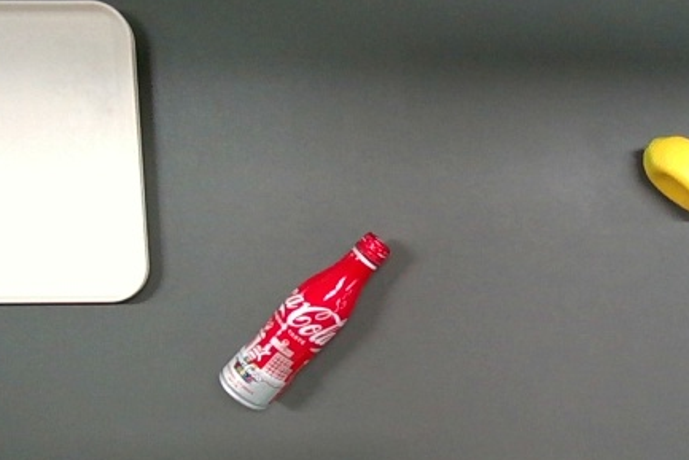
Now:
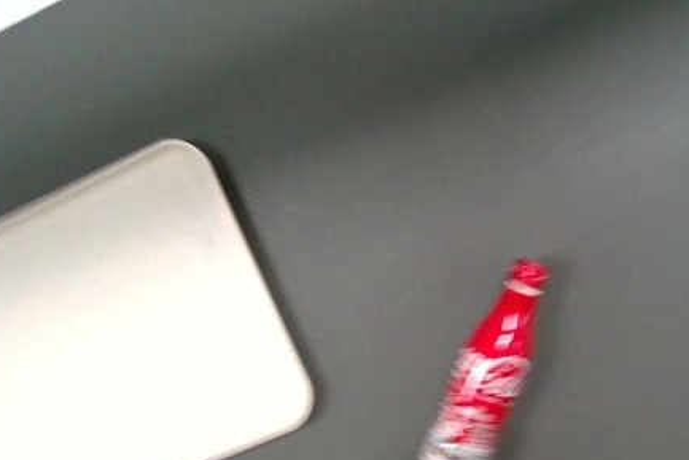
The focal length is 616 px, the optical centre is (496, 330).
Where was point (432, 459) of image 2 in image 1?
[233, 373]
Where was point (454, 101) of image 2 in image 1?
[370, 81]
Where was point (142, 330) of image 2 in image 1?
[6, 159]
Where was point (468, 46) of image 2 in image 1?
[399, 42]
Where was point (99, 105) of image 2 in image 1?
out of view
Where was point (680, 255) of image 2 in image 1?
[505, 283]
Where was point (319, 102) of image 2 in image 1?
[254, 31]
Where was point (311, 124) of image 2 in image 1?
[239, 47]
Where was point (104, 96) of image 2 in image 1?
out of view
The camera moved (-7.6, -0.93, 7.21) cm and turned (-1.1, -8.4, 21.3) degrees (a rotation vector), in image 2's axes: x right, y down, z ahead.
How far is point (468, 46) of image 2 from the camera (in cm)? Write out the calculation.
Same point in image 1: (399, 42)
Lens distortion: small
Corrected for the turn = (399, 42) rotated by (1.1, 8.4, -21.3) degrees = (389, 73)
Parallax in x = 389 - 468 = -79 px
Pixels from centre = 389 - 496 = -107 px
Depth = (focal length * move right - pixels from centre * move ahead) / parallax = (616 * (-7.6) - (-107) * 7.21) / (-79) = (-4681.6 - (-771.47)) / (-79) = -3910.13 / (-79) = 49.5 cm
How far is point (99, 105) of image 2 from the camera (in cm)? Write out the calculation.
Same point in image 1: out of view, so can't triangulate
Depth ≈ 52.2 cm
